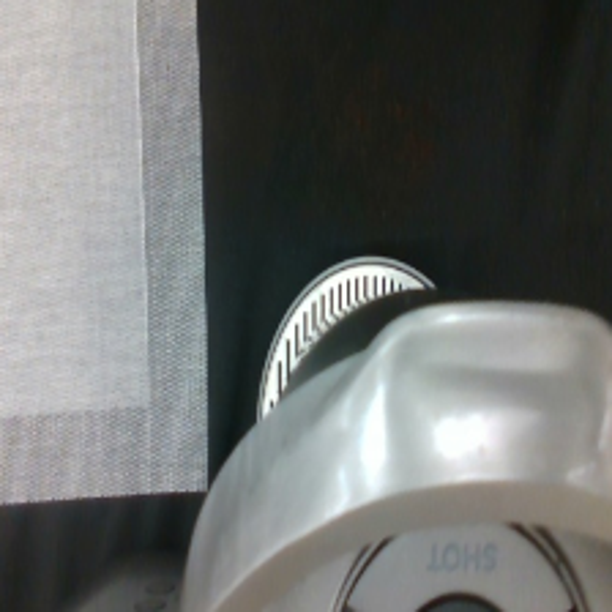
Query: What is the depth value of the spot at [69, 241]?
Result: ~18.6 in
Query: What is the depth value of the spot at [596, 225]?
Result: ~18.2 in
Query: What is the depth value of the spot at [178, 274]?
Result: ~18.5 in
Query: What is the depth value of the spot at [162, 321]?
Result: ~18.5 in
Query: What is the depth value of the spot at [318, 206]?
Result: ~18.3 in
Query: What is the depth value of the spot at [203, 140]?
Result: ~18.4 in
